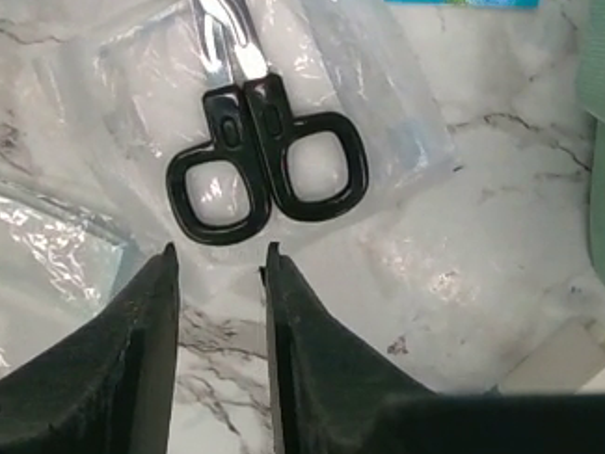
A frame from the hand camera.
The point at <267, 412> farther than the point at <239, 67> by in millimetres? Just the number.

51

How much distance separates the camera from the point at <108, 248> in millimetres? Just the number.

255

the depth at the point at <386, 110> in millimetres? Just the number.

241

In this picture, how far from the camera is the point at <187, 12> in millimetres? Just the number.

227

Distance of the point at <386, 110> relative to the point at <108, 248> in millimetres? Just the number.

107

